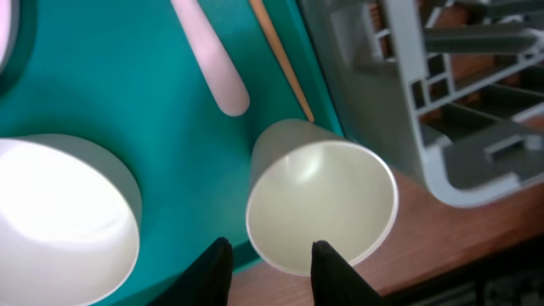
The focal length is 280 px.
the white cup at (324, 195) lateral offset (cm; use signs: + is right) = +3.6
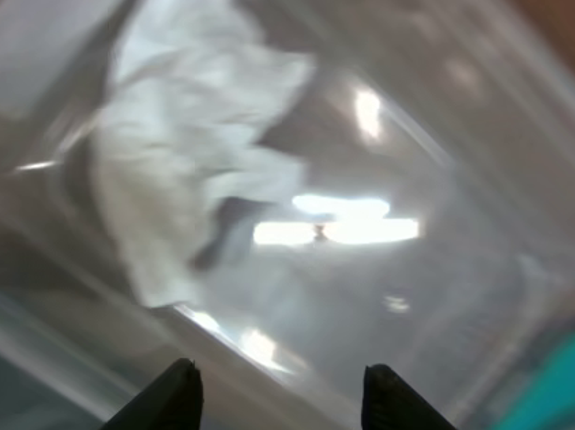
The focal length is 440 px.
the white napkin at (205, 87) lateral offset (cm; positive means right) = -3.3
